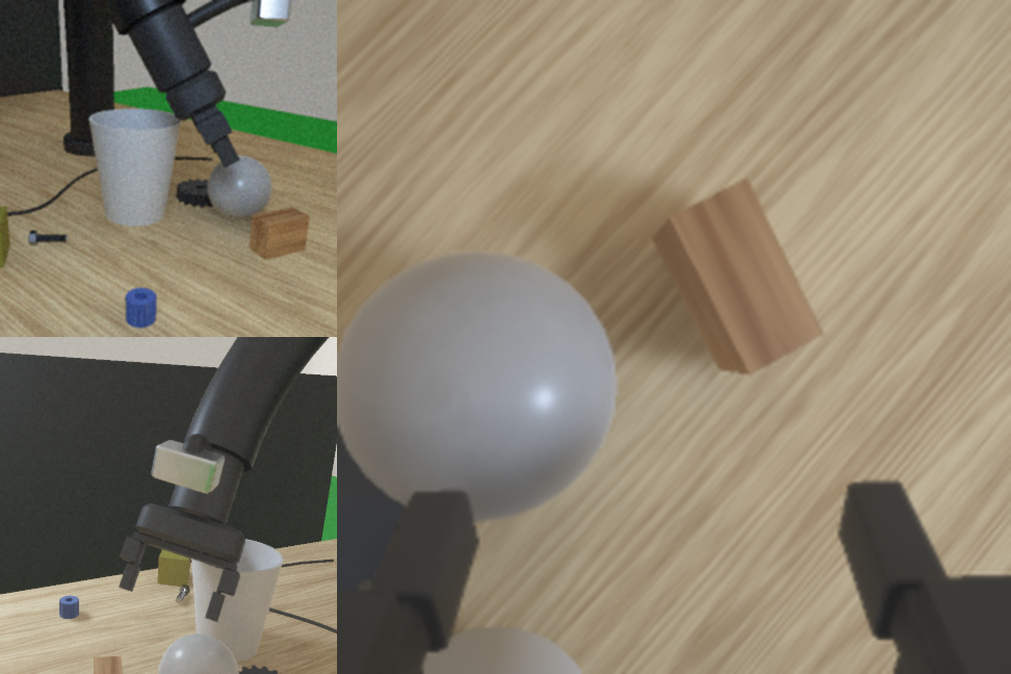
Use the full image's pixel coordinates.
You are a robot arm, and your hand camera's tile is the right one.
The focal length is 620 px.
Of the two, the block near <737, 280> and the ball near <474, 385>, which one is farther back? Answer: the block
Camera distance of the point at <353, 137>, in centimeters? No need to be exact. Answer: 18 centimeters
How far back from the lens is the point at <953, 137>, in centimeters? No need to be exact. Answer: 22 centimeters
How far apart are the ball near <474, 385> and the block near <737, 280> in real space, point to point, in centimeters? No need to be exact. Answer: 8 centimeters
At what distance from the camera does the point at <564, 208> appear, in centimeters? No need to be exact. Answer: 19 centimeters
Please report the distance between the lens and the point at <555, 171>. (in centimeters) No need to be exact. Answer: 19 centimeters
